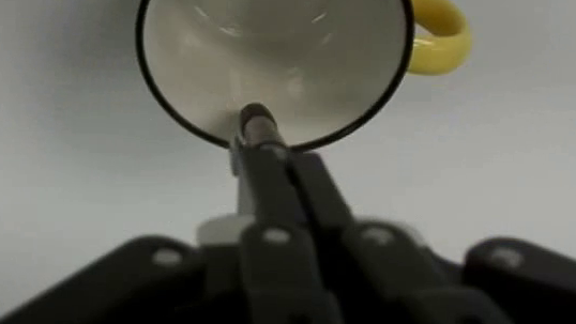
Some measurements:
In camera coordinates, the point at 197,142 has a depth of 41 cm.
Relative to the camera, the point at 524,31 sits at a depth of 38 cm.
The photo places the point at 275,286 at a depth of 11 cm.
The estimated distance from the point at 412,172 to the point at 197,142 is 11 cm.
